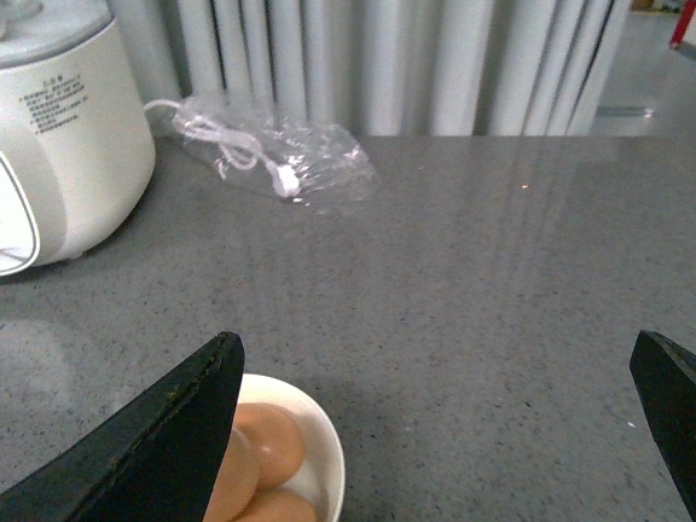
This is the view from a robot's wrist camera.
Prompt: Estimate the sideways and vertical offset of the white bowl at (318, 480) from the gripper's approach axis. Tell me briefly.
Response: You'd move 4.3 centimeters to the left and 15.8 centimeters down.

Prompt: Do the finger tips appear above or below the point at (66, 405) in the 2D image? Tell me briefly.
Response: In the 2D image, the finger tips are above the point at (66, 405).

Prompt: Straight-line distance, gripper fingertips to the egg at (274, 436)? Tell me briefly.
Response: Around 17.9 centimeters, I'd say.

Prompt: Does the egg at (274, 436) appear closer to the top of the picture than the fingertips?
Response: No.

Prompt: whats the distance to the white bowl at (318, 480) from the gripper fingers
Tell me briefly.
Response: 17.9 centimeters, roughly.

